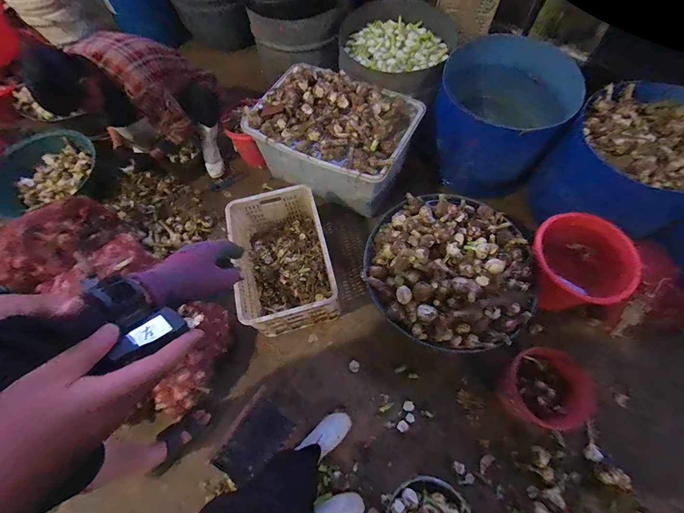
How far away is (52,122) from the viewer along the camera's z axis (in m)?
1.676

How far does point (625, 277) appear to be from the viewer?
1.101 m

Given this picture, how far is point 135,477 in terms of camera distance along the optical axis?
3.699ft

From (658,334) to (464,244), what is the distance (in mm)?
1095

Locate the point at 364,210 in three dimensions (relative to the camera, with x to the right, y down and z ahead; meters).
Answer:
(0.107, -0.222, 1.467)

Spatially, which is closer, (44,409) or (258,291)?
(44,409)

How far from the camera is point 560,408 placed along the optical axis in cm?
109.6

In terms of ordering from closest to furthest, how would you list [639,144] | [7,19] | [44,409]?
[44,409] < [639,144] < [7,19]

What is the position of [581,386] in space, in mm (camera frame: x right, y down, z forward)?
(831, 450, 1066)

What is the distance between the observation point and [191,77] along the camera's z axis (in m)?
1.506

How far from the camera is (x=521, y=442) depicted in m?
1.140

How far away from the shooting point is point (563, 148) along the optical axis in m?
1.408

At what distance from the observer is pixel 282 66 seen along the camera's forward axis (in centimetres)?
168.1

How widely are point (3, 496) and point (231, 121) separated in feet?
5.517

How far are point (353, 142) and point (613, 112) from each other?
1.073 metres

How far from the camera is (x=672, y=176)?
1137mm

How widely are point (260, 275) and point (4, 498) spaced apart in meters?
1.190

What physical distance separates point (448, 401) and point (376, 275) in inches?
24.35

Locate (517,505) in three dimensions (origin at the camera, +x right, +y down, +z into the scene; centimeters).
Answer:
(57.6, 81.6, 100.6)

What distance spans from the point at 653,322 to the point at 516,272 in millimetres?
869

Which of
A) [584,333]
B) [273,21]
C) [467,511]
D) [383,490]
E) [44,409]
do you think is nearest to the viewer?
[44,409]

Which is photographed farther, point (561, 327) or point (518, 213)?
point (518, 213)

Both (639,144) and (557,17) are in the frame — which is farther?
(557,17)
